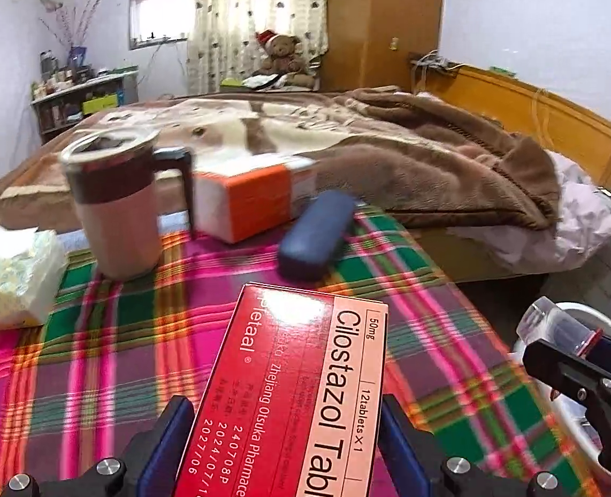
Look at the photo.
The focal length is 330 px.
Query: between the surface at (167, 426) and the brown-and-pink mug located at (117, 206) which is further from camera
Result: The brown-and-pink mug located at (117, 206).
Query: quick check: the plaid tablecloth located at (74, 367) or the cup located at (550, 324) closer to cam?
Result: The cup.
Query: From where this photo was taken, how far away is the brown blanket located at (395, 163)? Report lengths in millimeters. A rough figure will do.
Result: 655mm.
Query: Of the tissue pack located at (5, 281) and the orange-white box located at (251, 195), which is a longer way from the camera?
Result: The orange-white box.
